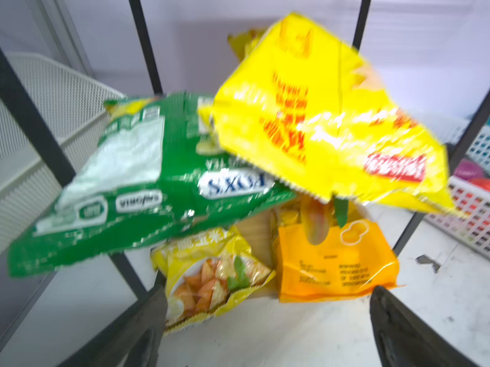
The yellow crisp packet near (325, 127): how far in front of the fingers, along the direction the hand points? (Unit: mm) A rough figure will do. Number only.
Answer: 80
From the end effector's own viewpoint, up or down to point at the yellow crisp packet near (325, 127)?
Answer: up
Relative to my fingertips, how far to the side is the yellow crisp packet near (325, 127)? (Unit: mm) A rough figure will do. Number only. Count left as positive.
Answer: -39
